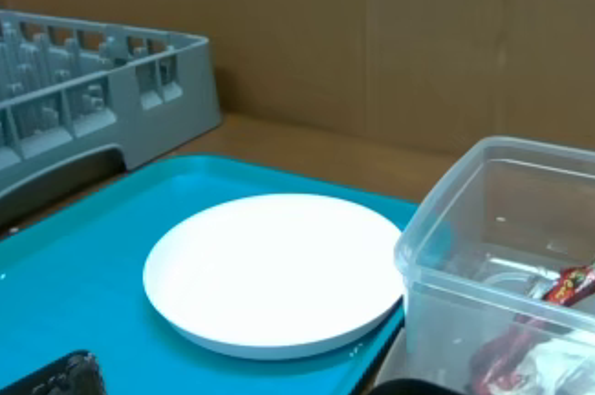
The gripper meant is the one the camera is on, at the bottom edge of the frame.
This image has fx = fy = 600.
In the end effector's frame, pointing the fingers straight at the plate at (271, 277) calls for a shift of 0.084 meters to the left and 0.175 meters down.
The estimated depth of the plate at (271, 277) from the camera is 0.423 meters.
